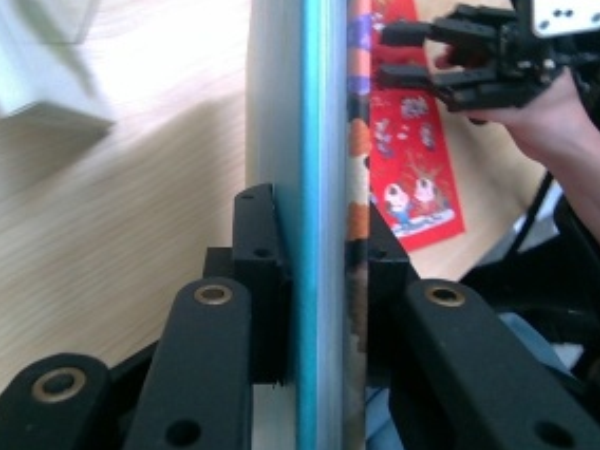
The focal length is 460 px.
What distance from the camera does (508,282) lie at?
571 millimetres

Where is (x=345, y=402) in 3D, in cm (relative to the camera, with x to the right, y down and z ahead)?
(0.7, 2.7, 7.2)

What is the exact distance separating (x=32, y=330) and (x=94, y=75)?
167 mm

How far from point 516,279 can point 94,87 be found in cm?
50.2

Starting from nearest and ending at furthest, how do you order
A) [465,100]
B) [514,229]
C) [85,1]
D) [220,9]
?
1. [85,1]
2. [220,9]
3. [465,100]
4. [514,229]

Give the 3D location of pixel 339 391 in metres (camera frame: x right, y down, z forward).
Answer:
(0.006, 0.026, 0.072)

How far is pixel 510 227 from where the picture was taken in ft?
1.733

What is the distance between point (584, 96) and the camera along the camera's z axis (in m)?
0.414

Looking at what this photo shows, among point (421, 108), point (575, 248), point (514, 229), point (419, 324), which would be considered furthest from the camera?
point (514, 229)

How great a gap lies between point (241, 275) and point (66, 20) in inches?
11.23

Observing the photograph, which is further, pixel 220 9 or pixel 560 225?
pixel 560 225

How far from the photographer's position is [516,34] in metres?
0.370

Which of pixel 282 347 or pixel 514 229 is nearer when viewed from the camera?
pixel 282 347

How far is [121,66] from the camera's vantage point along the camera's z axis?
0.301m

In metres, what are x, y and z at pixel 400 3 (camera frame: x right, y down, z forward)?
(0.095, -0.213, 0.447)

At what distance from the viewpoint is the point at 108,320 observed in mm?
283

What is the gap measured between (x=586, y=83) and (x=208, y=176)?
323 mm

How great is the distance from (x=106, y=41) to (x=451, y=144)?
1.123 feet

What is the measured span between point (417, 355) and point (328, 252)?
20 mm

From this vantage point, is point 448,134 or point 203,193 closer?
point 203,193

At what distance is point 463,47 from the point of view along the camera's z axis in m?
0.399

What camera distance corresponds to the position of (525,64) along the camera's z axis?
0.363 meters

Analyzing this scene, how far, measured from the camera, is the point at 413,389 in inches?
3.01
